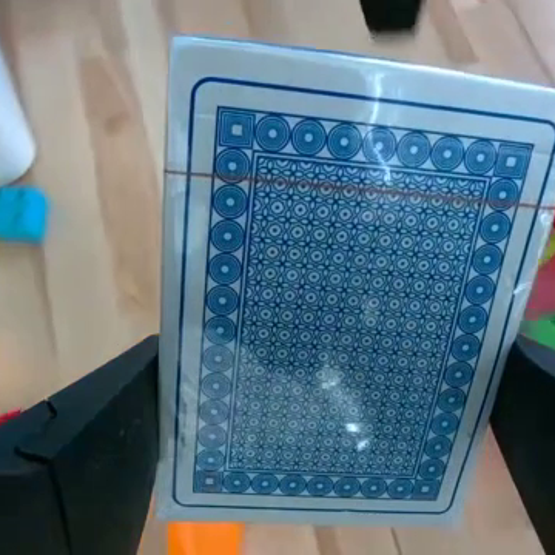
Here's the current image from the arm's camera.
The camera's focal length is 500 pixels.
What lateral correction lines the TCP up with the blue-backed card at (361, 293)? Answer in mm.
Something like 2 millimeters to the right.

